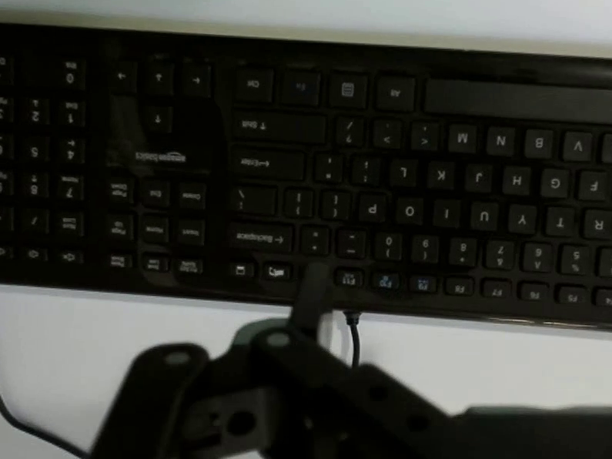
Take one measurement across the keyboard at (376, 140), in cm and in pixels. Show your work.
True span: about 13.5 cm
Opposite edges: (366, 310), (382, 46)
Span in the image = sqrt((382 - 366)^2 + (310 - 46)^2) = 264 px
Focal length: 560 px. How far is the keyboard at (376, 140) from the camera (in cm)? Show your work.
Depth = focal length * true span / span in the image = 560 * 13.5 / 264 = 28.6 cm
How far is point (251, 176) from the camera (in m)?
0.288
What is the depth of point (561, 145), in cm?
27.9
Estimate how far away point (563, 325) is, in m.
0.292
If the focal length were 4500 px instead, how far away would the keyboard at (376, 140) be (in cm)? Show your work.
Depth = focal length * true span / span in the image = 4500 * 13.5 / 264 = 230.1 cm
